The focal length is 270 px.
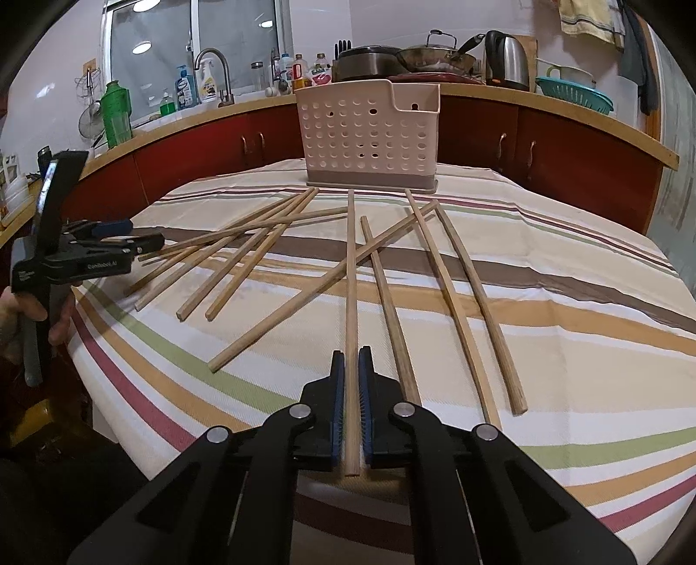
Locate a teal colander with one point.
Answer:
(574,98)

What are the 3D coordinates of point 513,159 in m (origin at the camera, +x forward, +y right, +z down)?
(0.499, 0.399, -0.326)

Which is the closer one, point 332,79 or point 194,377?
point 194,377

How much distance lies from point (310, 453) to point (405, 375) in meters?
0.071

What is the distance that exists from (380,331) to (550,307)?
11.9 cm

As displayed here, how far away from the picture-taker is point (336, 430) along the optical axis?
2.71 inches

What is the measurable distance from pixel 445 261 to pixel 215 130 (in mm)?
843

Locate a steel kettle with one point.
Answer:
(507, 61)

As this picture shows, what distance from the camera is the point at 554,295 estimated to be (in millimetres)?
150

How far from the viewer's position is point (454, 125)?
0.576 metres

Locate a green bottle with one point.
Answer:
[116, 113]

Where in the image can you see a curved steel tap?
[226, 77]

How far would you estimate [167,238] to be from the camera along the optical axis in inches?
11.07

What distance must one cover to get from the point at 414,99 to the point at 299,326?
32.0 cm

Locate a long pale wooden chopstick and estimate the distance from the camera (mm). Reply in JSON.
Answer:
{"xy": [350, 278], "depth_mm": 169}

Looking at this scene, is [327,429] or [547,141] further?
[547,141]

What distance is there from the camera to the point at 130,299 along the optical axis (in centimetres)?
19.0

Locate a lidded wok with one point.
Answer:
(435, 57)

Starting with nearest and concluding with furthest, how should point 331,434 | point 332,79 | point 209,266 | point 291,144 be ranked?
point 331,434
point 209,266
point 291,144
point 332,79

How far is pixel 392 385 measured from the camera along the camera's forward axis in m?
0.089

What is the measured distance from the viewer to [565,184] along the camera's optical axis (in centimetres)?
42.1

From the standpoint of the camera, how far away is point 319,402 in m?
0.081

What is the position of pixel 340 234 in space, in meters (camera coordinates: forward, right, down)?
(0.235, -0.008, -0.053)
